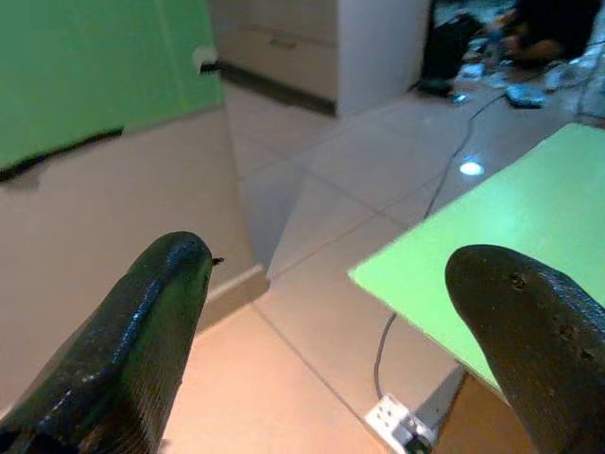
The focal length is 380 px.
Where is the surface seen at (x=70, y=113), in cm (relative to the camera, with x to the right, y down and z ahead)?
(-32.3, -15.2, 53.0)

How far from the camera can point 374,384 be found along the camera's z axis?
808mm

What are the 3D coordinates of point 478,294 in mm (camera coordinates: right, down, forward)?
(40, 16, 87)

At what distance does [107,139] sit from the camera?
57.8 cm

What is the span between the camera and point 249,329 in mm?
906

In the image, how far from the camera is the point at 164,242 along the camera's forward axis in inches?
3.52

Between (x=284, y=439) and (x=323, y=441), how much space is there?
78 mm

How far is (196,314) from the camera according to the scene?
0.296ft

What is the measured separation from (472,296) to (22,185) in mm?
629

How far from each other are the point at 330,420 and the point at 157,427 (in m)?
0.79

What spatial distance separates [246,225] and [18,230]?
419mm

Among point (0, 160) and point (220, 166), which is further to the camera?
point (220, 166)

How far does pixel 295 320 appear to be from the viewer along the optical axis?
0.91 metres

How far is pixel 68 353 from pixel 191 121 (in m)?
0.64

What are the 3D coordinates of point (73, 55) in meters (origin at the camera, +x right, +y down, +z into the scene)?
(-0.301, -0.220, 0.501)

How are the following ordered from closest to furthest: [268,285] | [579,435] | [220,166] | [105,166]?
[579,435]
[105,166]
[220,166]
[268,285]

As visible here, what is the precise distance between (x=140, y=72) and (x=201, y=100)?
0.11m

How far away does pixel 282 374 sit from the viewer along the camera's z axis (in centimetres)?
83.0

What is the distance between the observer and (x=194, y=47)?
59.1 centimetres

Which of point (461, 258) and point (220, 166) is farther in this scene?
point (220, 166)

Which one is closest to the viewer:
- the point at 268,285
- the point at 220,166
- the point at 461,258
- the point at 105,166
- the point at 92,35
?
the point at 461,258

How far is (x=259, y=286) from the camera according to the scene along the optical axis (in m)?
0.95

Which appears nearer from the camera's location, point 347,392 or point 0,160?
point 0,160
